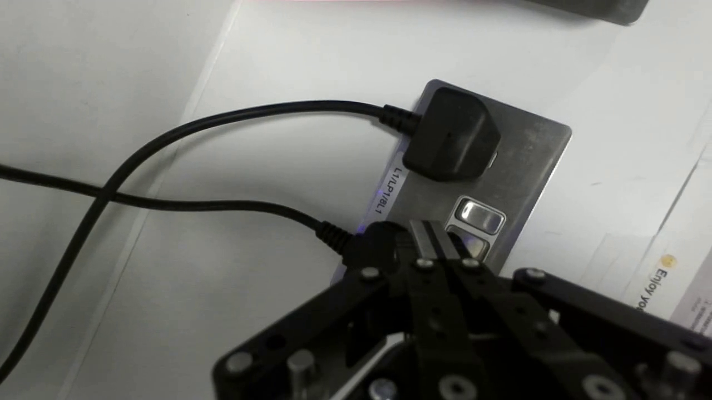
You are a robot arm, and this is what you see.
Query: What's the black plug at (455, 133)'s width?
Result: 1.7 inches
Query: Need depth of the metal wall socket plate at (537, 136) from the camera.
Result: 8.3 inches
